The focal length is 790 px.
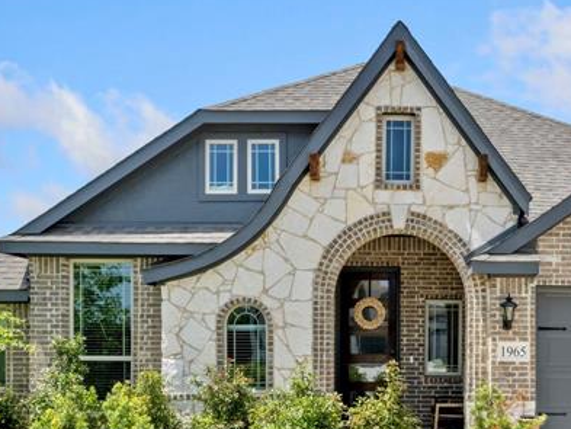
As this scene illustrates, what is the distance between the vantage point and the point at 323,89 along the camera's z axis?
15.4m

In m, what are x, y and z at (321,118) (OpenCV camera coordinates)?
(0.69, -1.74, 14.42)

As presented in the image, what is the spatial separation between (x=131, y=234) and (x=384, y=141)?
4.74m

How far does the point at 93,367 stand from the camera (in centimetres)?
1388

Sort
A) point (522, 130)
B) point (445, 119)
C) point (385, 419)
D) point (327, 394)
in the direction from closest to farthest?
point (385, 419)
point (327, 394)
point (445, 119)
point (522, 130)

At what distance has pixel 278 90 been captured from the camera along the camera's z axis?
15.6 m

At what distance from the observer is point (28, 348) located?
1325 cm

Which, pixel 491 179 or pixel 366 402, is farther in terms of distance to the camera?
pixel 491 179

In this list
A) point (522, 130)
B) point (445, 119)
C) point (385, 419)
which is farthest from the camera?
point (522, 130)

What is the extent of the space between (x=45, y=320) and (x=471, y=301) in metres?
7.10

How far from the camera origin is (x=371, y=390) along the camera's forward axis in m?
14.5

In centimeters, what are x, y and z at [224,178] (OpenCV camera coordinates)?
(-109, -67, 1494)

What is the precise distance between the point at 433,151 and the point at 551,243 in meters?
2.40

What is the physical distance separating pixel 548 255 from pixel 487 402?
7.94 ft

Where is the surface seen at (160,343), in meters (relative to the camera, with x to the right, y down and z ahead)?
(-2.06, 2.18, 13.64)

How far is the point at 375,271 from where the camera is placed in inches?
570

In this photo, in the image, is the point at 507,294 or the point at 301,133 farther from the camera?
the point at 301,133

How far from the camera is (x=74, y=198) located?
48.2 feet

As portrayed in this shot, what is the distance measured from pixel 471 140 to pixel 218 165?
4.88m

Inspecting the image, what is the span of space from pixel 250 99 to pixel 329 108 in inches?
67.3

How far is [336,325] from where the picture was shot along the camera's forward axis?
553 inches

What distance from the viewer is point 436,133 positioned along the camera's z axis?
1266cm
